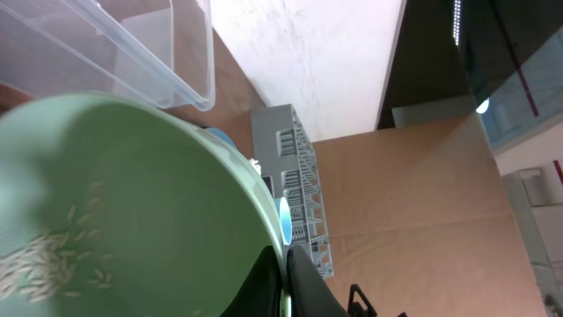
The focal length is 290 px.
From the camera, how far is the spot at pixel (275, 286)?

about 71 millimetres

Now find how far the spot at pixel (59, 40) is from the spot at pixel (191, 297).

about 131 millimetres

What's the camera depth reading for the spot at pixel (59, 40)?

about 131 millimetres

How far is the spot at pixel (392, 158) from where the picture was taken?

about 1177 millimetres

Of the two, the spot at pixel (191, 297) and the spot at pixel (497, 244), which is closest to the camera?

the spot at pixel (191, 297)

